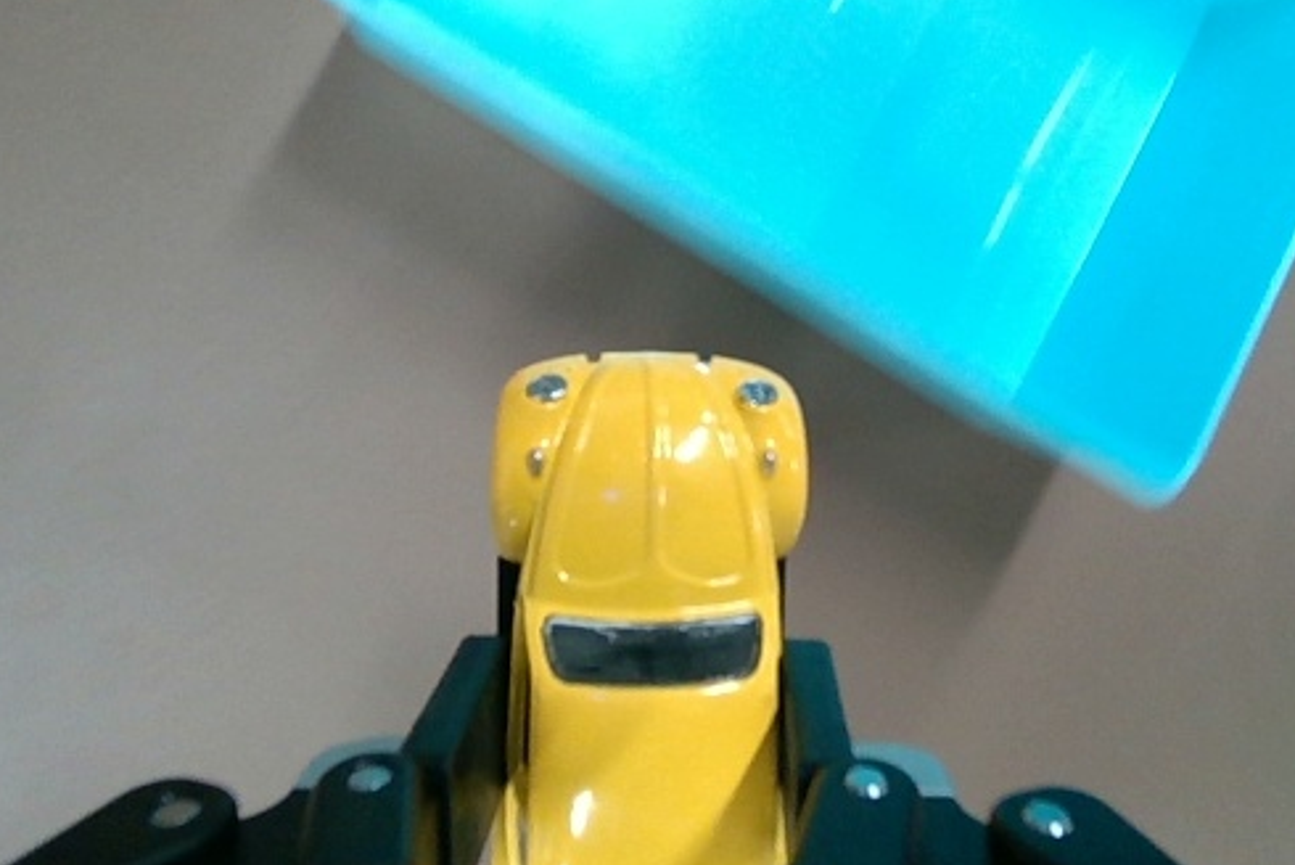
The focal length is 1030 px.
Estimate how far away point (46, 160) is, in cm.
32.5
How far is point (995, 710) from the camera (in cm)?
44.3
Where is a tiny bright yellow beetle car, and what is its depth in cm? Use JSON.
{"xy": [648, 472], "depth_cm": 14.8}
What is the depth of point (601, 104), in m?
0.38
